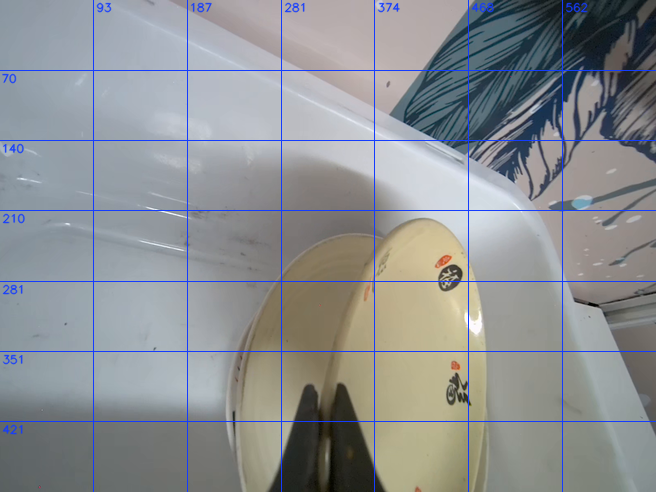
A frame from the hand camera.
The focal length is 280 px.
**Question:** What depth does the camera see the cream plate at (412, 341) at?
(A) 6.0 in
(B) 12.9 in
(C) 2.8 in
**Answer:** A

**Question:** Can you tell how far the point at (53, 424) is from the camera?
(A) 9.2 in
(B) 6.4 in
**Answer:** B

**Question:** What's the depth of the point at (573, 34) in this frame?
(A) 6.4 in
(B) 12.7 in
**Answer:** A

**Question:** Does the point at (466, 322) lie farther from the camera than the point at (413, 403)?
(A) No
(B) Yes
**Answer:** B

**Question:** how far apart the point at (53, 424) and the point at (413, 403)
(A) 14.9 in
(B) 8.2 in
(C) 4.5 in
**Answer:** B

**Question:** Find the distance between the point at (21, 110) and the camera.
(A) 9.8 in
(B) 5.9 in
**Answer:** B

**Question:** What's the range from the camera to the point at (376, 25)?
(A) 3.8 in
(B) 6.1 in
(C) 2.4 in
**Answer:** B

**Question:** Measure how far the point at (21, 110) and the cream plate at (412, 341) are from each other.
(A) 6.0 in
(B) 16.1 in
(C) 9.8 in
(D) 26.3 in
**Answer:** C

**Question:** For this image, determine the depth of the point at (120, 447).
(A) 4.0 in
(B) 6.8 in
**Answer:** B

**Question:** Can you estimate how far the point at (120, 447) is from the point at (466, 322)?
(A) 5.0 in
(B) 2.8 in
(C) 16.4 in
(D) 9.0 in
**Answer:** D

